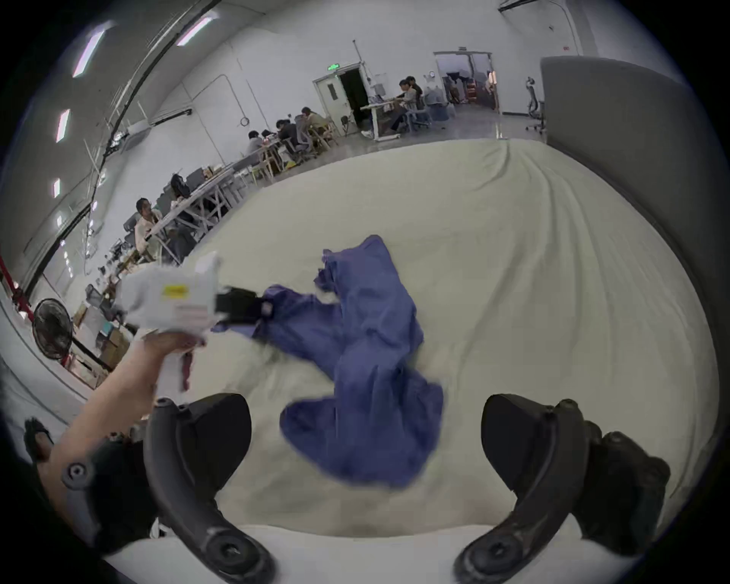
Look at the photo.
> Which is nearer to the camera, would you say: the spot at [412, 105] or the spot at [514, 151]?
the spot at [514, 151]
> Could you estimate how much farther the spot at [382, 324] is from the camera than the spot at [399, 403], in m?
~0.060 m
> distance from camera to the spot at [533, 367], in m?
~0.199 m
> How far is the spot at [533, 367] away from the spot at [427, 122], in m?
~4.877 m
